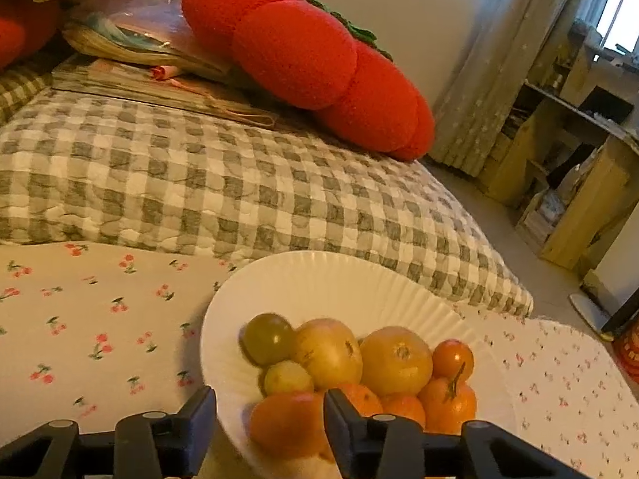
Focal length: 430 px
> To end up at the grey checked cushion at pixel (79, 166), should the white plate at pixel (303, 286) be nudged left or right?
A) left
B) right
A
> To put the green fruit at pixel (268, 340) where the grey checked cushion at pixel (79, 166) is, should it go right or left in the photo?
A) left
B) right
A
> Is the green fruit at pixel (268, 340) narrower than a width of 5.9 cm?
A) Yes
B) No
A
